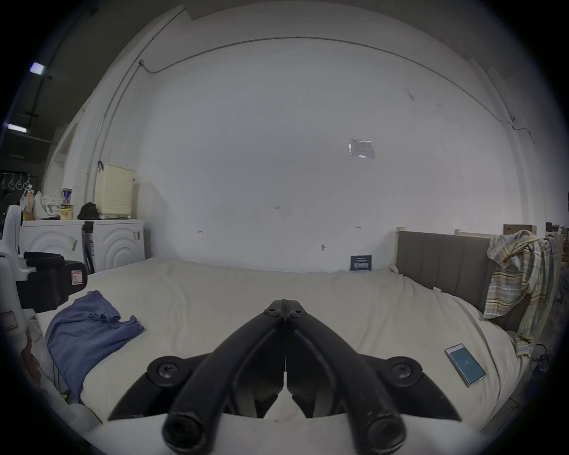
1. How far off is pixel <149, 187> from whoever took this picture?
1.34 m
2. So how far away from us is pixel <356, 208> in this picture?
1.20 m
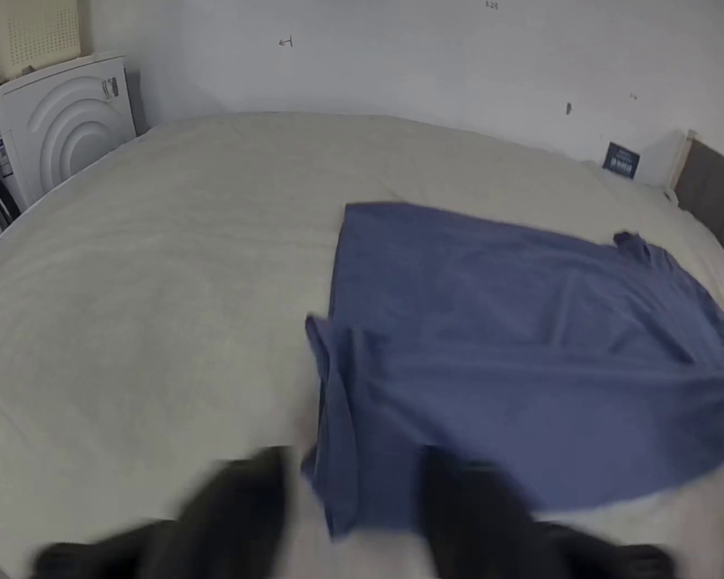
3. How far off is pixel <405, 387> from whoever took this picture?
0.21 m
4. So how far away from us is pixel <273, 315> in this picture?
0.25 m
